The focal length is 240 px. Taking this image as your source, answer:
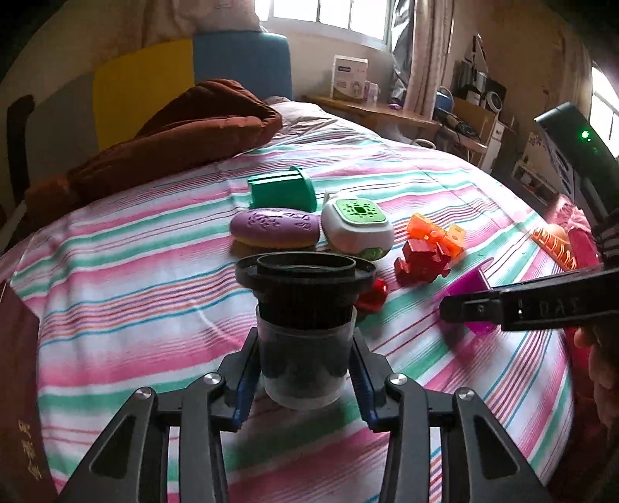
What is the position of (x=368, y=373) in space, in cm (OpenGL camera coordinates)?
(2.4, -3.9, -8.1)

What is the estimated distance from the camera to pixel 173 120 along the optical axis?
377mm

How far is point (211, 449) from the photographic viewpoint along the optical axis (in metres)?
0.05

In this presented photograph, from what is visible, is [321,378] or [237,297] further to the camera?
[237,297]

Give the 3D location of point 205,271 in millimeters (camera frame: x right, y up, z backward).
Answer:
(-75, -1, -169)

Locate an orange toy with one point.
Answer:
(553, 244)

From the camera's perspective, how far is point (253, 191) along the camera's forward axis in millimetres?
211

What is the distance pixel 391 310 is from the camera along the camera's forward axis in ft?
0.52

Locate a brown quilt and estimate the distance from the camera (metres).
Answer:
(163, 139), 0.250 metres

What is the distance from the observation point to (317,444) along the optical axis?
0.10m

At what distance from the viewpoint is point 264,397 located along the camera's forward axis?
0.364 feet

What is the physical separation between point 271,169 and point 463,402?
12.34 inches

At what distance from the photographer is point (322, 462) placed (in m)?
0.09

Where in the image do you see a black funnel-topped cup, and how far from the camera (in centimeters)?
(304,321), 8.1 centimeters

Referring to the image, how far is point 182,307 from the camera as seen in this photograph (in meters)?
0.14

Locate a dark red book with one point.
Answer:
[19, 406]

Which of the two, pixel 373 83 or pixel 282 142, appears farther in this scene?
pixel 373 83

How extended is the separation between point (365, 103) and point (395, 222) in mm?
989

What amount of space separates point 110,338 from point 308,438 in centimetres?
14.0

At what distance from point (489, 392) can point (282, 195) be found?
9.33 inches

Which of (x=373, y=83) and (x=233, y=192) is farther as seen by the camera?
(x=373, y=83)
